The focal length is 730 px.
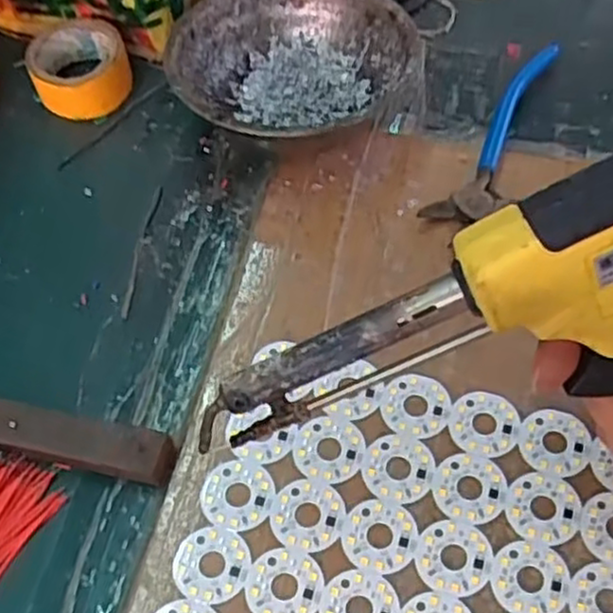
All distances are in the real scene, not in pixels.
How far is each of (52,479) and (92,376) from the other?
52mm

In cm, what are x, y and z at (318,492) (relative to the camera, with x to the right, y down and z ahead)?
(0.5, 7.9, 29.7)

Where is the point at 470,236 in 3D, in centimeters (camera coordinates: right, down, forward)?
(4.8, -2.0, 21.9)

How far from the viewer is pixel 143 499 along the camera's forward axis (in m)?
0.305

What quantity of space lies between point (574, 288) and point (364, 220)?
0.182m

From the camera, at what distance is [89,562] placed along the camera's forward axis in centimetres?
29.1

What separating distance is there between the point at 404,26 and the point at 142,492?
273 millimetres

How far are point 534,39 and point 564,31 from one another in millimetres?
21

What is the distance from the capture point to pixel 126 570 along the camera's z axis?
28.7cm

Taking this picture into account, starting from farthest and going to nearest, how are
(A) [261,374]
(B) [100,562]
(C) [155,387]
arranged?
(C) [155,387] > (B) [100,562] > (A) [261,374]

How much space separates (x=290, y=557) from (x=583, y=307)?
0.149m

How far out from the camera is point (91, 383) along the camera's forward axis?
1.104 ft

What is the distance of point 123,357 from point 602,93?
30.4 centimetres

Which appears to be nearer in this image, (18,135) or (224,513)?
(224,513)

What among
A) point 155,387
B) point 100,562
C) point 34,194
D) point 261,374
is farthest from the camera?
point 34,194

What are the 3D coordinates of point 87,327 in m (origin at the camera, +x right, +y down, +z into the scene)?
(-0.105, 0.012, 0.355)

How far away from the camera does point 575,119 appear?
41.8 centimetres

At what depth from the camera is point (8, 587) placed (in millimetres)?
286

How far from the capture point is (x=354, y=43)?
0.437 metres

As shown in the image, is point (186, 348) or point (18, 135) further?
point (18, 135)

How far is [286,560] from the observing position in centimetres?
28.1

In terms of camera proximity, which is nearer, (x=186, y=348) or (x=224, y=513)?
(x=224, y=513)

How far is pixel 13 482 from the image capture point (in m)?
0.308
